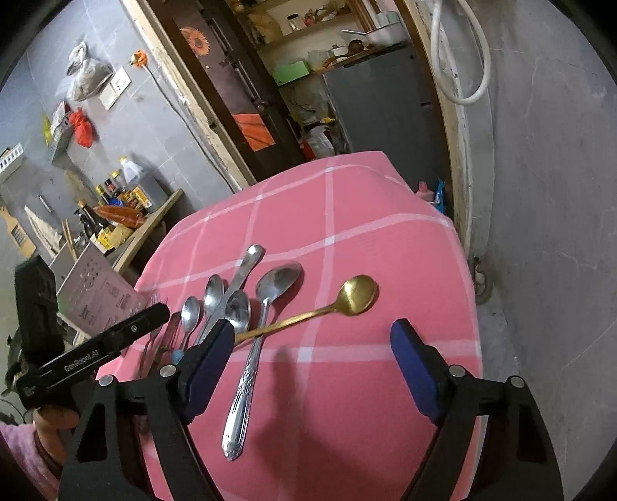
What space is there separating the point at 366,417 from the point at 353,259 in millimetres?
111

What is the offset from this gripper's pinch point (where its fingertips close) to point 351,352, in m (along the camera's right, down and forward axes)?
(0.022, 0.014, -0.009)

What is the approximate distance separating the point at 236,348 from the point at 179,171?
2.546 feet

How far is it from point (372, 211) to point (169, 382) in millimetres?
188

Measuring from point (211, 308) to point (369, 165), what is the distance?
0.789 feet

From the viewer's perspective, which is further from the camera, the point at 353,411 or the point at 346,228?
the point at 346,228

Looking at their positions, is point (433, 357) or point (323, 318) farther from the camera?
point (323, 318)

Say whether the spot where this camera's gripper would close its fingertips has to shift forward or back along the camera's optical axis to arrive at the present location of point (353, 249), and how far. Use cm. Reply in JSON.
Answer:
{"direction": "forward", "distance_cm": 5.1}

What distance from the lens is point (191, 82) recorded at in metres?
0.509

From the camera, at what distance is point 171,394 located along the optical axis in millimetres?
60

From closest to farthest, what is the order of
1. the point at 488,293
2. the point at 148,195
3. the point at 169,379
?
1. the point at 169,379
2. the point at 148,195
3. the point at 488,293

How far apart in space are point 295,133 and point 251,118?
0.332m

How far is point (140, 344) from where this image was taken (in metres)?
0.241

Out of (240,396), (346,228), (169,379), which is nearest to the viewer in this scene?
(169,379)

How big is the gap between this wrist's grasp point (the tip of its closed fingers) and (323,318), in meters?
0.019

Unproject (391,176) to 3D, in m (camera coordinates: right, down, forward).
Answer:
(0.091, -0.093, 0.243)

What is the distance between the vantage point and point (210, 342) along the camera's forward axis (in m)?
0.088

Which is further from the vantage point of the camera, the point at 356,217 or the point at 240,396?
the point at 356,217

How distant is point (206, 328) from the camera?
20.4 centimetres

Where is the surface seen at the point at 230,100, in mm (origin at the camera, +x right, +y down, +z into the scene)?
(-501, -999, 1187)

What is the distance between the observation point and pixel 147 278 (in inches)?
14.31

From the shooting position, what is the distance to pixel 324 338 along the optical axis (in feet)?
0.440

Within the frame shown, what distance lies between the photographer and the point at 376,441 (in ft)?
0.273

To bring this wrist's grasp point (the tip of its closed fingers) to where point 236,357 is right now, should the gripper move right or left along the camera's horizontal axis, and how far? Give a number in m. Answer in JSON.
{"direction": "left", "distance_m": 0.055}

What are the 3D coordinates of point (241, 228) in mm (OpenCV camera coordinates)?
(-85, -39, 284)

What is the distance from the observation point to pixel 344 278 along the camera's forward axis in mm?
164

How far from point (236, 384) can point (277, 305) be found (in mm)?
67
